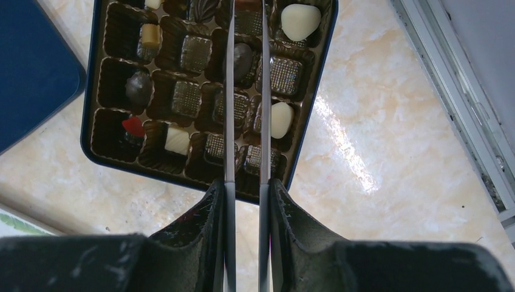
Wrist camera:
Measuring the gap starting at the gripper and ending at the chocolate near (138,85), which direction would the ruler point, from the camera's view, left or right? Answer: Left.
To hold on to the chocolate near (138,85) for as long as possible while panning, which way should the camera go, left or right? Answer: Left.
